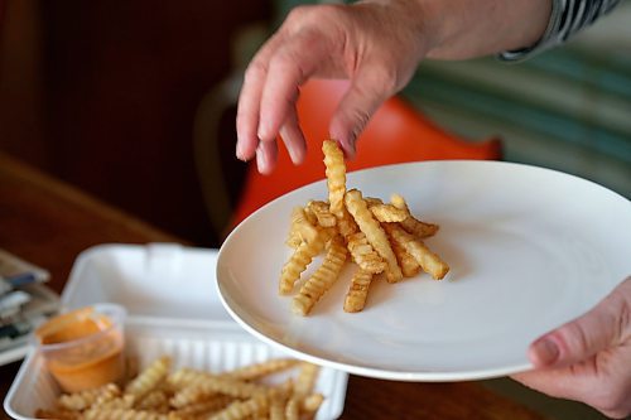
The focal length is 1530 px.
Looking at the plastic sauce cup at (85, 347) and the white plate rim at (383, 371), what sits nearer the lens is the white plate rim.
Looking at the spot at pixel (509, 193) and the spot at pixel (396, 135), what sits nearer the lens is the spot at pixel (509, 193).
Looking at the spot at pixel (345, 227) and the spot at pixel (187, 288), what sits nearer the lens is the spot at pixel (345, 227).
As the crow flies, the spot at pixel (345, 227) to the white plate rim at (383, 371) is 13.3cm.
Measured in 3D, the distance from the plastic sauce cup at (85, 347) to the spot at pixel (509, 193) is 33.6cm.
